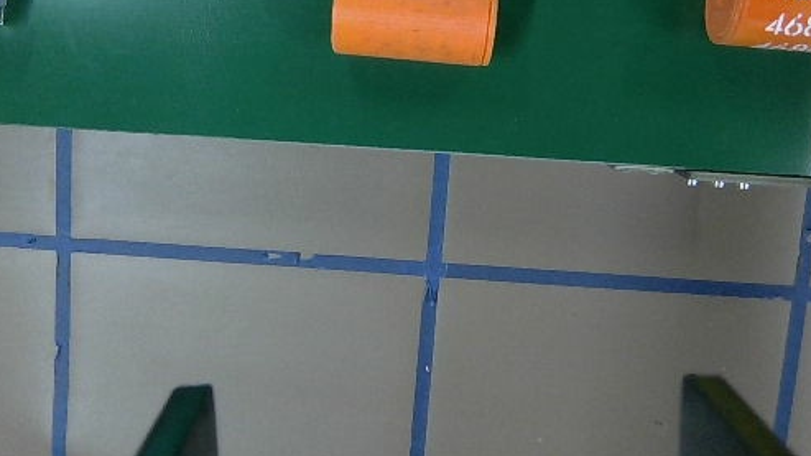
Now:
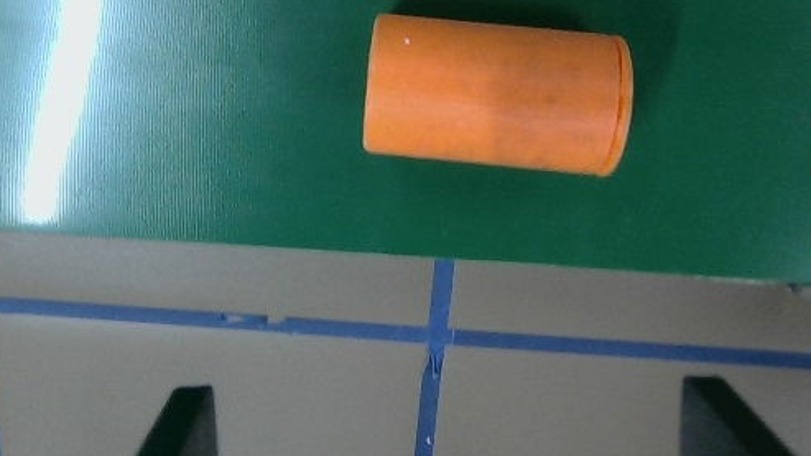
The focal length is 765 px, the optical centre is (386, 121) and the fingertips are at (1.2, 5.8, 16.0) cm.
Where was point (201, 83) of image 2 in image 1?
[228, 24]
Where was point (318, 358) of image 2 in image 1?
[338, 290]
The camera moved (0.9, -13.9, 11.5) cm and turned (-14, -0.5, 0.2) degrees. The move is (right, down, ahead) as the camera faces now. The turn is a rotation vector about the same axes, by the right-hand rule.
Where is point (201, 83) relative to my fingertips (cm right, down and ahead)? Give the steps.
Same point in image 1: (228, 24)
Lens distortion: small
Corrected for the turn = (228, 24) rotated by (14, 0.5, -0.2) degrees = (224, -175)
Disparity in y = -175 - 83 = -258 px
Pixels from centre = -175 - 121 = -296 px
Depth = (focal length * move down - pixels from centre * move ahead) / disparity = (765 * (-13.9) - (-296) * 11.5) / (-258) = (-10633.5 - (-3404)) / (-258) = -7229.5 / (-258) = 28.0 cm
Right of the camera = (x - centre x) * depth / focal length = (201 - 386) * 28.0 / 765 = -6.8 cm
Down from the camera = (y - centre y) * depth / focal length = (83 - 121) * 28.0 / 765 = -1.4 cm
Offset = (right, down, depth) - fingertips = (-6.8, -1.4, 28.0) - (1.2, 5.8, 16.0) = (-8.0, -7.2, 12.0) cm
Between the fingers? no
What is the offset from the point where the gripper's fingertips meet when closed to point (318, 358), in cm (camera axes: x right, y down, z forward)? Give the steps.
Same point in image 1: (338, 290)
Lens distortion: small
Corrected for the turn = (338, 290) rotated by (14, 0.5, -0.2) degrees = (346, 101)
Disparity in y = 101 - 358 = -257 px
Pixels from centre = 101 - 121 = -20 px
Depth = (focal length * move down - pixels from centre * move ahead) / disparity = (765 * (-13.9) - (-20) * 11.5) / (-257) = (-10633.5 - (-230)) / (-257) = -10403.5 / (-257) = 40.5 cm
Right of the camera = (x - centre x) * depth / focal length = (318 - 386) * 40.5 / 765 = -3.6 cm
Down from the camera = (y - centre y) * depth / focal length = (358 - 121) * 40.5 / 765 = 12.5 cm
Offset = (right, down, depth) - fingertips = (-3.6, 12.5, 40.5) - (1.2, 5.8, 16.0) = (-4.8, 6.7, 24.5) cm
Between the fingers? no
